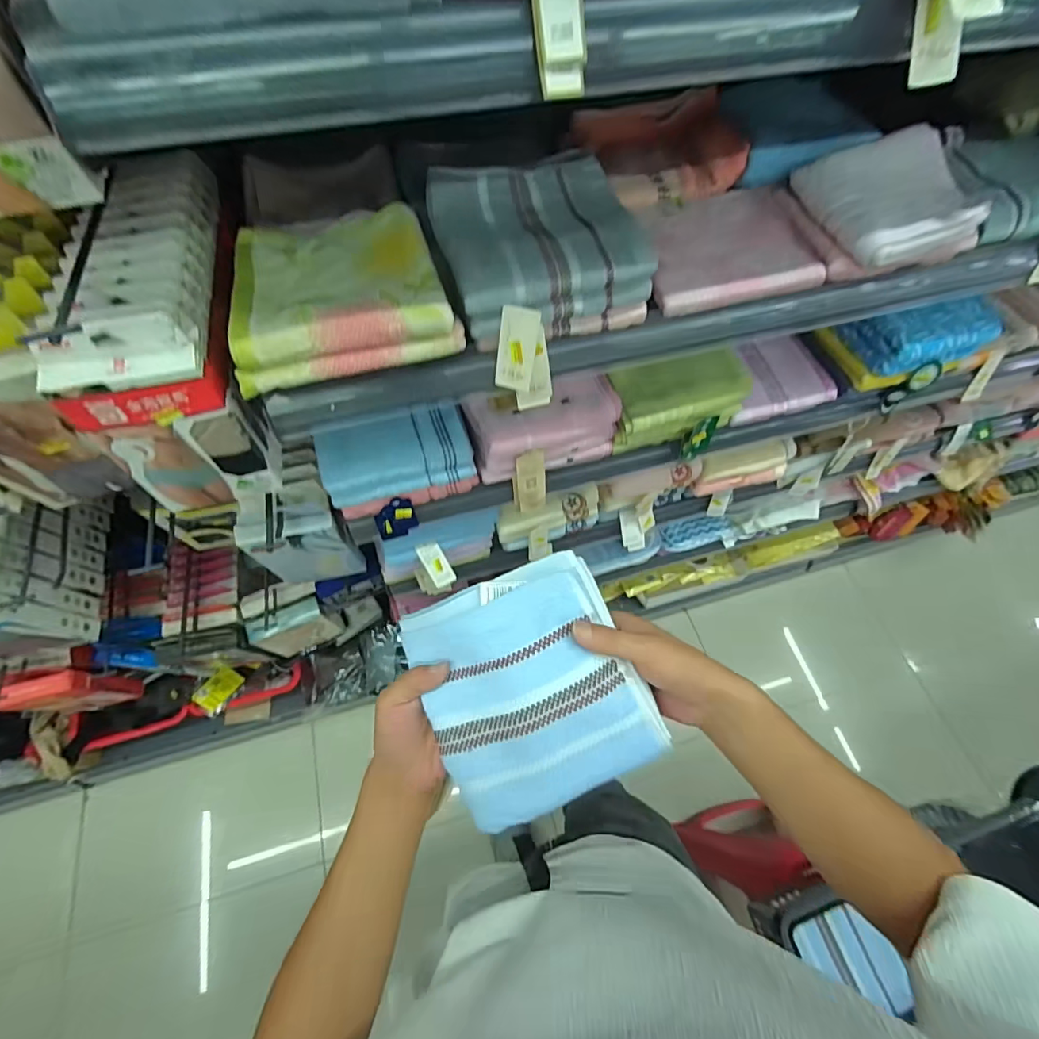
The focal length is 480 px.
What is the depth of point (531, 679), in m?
0.347
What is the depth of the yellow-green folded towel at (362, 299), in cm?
44.3
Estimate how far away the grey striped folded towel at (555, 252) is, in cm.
47.1
